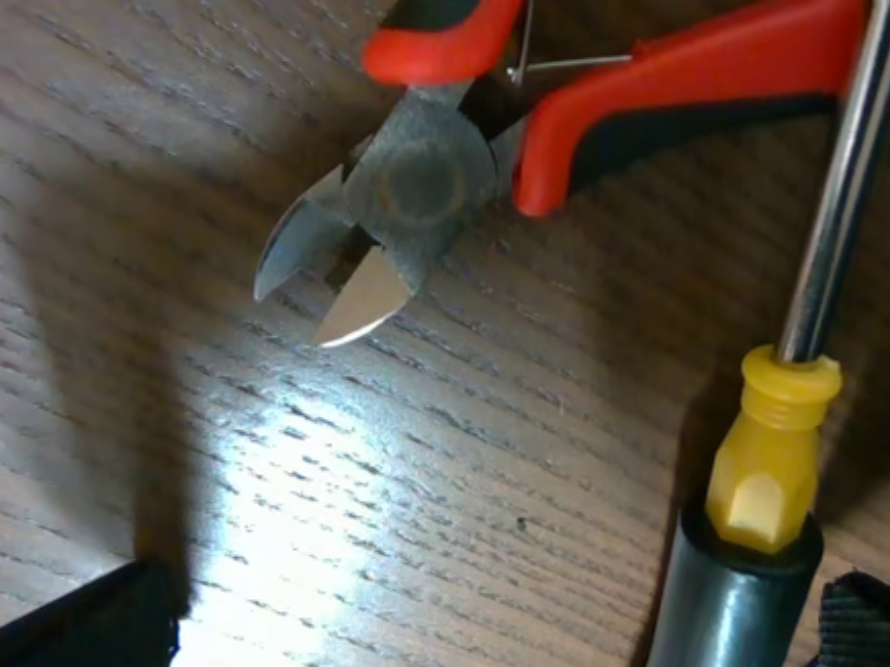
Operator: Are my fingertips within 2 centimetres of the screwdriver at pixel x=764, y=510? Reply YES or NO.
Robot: NO
